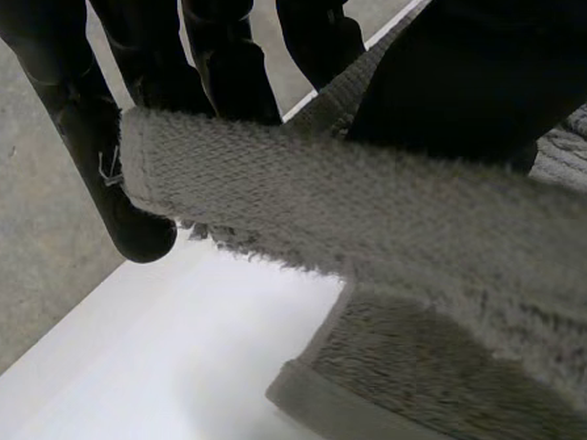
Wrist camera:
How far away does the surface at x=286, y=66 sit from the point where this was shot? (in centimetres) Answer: It's 61.6 centimetres away.
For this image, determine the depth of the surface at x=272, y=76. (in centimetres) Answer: That's 60.8 centimetres.
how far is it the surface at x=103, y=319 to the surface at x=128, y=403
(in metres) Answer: My estimate is 0.138 metres.
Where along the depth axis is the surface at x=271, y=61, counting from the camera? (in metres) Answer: It's about 0.605 metres away.
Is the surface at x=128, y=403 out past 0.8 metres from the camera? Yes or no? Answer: no
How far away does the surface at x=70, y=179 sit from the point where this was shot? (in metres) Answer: The surface at x=70, y=179 sits about 0.514 metres away.
